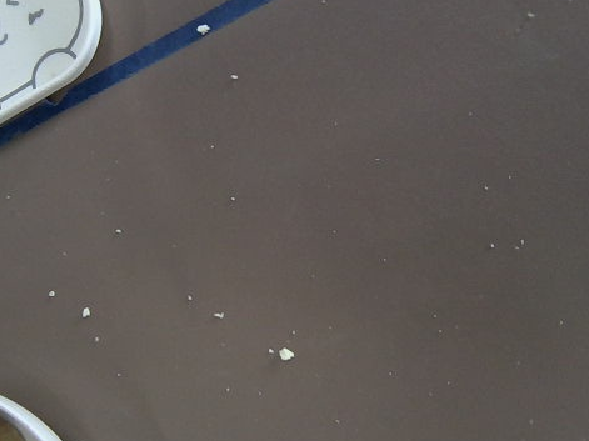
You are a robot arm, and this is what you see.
Depth reading at the spot at pixel 14,213? Use cm. Answer in JSON. -> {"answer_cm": 32.0}
Say how far the spot at pixel 392,74 is from the spot at pixel 294,100. Use cm. Answer in JSON. -> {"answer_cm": 4.5}
Is the spot at pixel 294,100 less than 20cm away from where the picture was taken? Answer in JSON. -> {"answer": false}
Give me the range from the camera to the spot at pixel 520,287. Use cm. Answer in JSON. -> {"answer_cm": 24.1}
what depth is the spot at pixel 133,434 at
Use cm. Answer in JSON. -> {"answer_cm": 30.5}
Can you tell how far the spot at pixel 96,106 is from the camera? Use cm. Answer in JSON. -> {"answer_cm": 29.9}
Can you tell if the spot at pixel 470,239 is more than 10cm away from the camera? Answer in JSON. -> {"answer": true}
